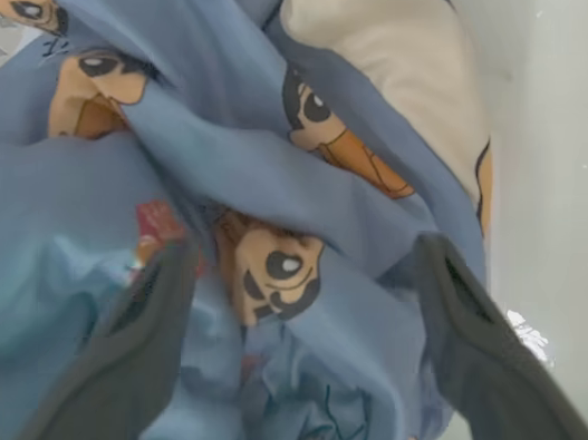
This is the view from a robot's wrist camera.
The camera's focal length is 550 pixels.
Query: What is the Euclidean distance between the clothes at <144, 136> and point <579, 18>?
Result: ~4.6 inches
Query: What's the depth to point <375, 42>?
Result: ~5.1 inches
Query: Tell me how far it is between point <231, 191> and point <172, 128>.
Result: ~0.7 inches
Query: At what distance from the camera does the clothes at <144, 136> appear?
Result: ~4.7 inches
